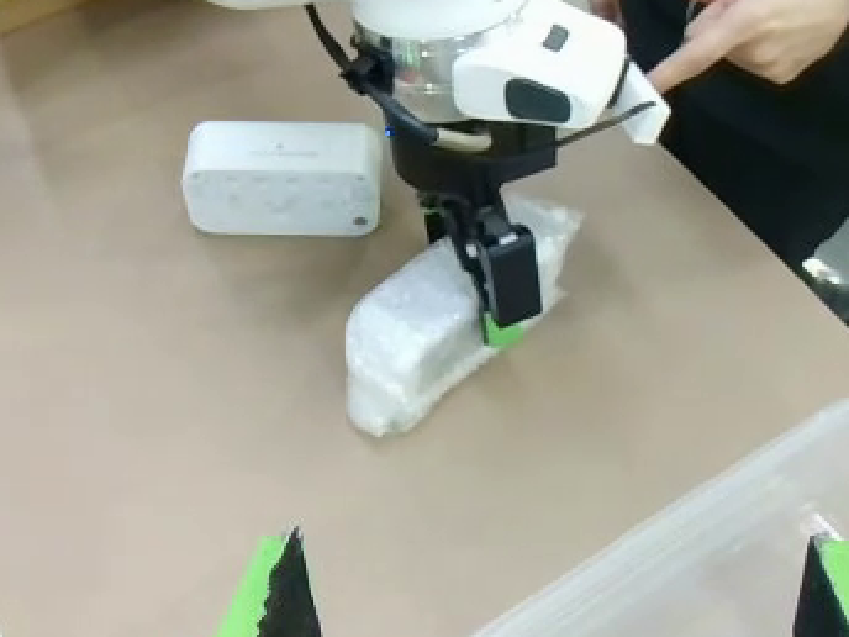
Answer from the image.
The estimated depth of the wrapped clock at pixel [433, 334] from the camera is 19.7in.
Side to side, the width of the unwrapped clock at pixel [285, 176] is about 3.2in.
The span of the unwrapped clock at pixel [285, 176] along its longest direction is 5.4in.
